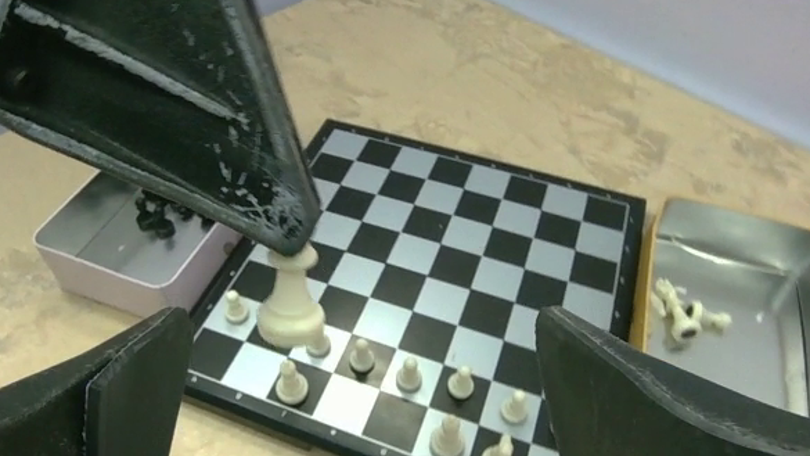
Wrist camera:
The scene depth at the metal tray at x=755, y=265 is 18in.
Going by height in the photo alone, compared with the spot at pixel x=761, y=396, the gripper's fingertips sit higher.
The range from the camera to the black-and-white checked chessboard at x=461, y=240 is 18in.
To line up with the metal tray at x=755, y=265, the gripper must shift right.
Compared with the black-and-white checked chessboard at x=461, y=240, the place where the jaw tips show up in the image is lower.
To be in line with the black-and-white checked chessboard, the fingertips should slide 3in right.
